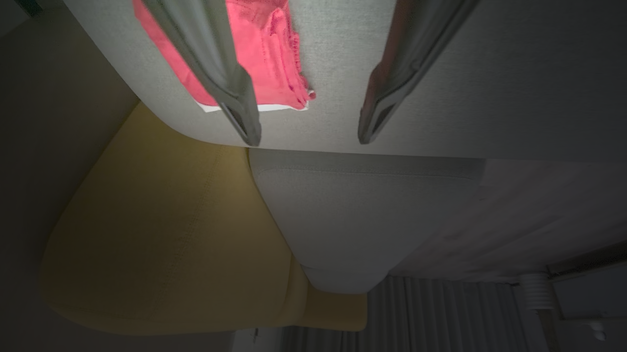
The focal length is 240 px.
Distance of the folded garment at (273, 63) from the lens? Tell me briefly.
I'd say 0.210 m.

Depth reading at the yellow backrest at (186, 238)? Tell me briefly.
Estimated at 0.435 m.

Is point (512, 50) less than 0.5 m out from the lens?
yes

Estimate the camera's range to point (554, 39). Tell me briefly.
Its depth is about 0.211 m.

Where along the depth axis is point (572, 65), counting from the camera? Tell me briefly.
Depth: 0.228 m.

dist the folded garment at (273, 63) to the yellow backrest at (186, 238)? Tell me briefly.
approx 0.379 m

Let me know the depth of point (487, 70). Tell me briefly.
I'd say 0.245 m.

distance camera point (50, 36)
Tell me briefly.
The camera is 0.483 m from point (50, 36).

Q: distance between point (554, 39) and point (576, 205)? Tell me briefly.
My estimate is 1.650 m.

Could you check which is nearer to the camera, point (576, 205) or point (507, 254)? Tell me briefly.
Point (576, 205), by the look of it.

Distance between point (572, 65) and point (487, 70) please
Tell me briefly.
The distance is about 0.081 m.

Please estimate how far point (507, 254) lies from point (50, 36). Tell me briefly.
Approximately 3.010 m.

